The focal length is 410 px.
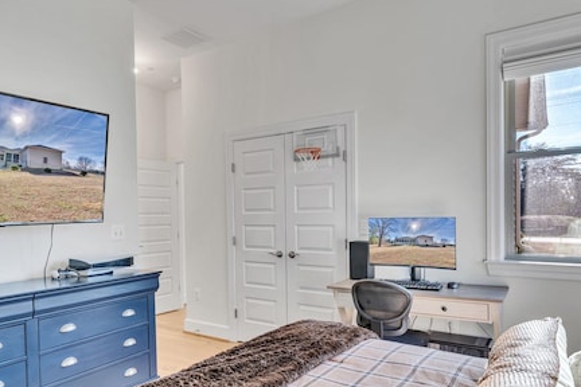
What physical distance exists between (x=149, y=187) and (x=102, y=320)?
3.09 meters

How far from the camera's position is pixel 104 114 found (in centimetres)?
311

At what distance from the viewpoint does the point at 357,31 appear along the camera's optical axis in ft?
12.5

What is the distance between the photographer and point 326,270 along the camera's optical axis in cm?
387

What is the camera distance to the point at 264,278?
13.9ft

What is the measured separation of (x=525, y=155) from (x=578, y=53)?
71 cm

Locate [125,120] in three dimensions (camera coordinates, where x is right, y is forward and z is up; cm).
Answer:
(-142, 351, 62)

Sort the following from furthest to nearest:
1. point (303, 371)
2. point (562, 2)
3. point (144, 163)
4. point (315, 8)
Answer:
point (144, 163) > point (315, 8) > point (562, 2) > point (303, 371)

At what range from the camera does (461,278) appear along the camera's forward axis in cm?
322

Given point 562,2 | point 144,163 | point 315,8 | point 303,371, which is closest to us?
point 303,371

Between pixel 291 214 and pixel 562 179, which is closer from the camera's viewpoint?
pixel 562 179

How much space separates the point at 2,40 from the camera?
2.69 metres

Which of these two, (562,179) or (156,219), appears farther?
(156,219)

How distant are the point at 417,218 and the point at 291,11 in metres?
2.25

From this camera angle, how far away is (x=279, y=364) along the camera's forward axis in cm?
154

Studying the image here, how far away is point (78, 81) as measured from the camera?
10.4 ft

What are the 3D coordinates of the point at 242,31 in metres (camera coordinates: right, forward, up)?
(-0.50, 4.30, 1.64)

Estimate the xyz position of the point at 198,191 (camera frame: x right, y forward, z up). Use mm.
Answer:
(-1078, 4738, 15)

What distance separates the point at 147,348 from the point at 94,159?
1488 millimetres

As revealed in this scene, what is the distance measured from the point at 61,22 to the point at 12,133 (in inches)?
40.8

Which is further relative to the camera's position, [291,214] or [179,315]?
[179,315]

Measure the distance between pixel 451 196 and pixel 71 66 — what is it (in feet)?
10.1

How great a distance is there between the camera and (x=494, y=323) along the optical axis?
8.86 feet
